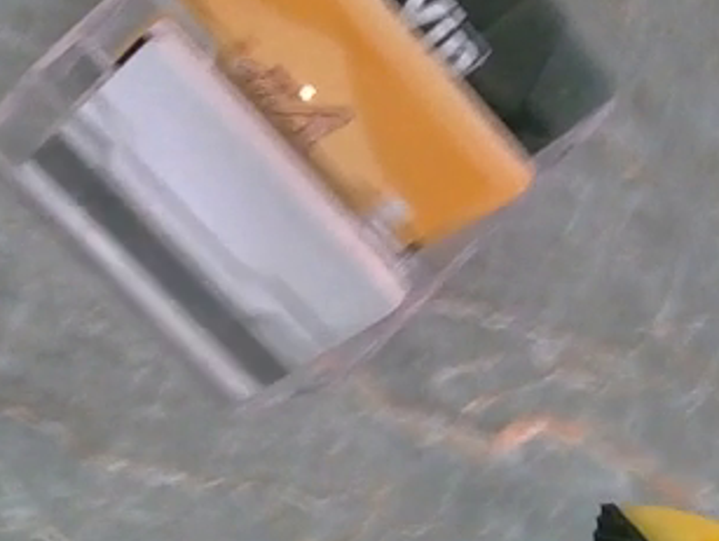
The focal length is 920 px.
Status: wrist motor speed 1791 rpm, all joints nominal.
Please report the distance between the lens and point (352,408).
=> 27.3 cm
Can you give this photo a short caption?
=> Clear container on a veined grey surface
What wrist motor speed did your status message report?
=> 1791 rpm
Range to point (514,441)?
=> 29.6 cm
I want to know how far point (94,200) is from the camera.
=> 22.7 cm
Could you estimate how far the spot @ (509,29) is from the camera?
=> 22.5 cm
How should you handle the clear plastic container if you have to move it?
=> Keep it level, grip gently
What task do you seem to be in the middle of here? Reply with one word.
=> Sorting
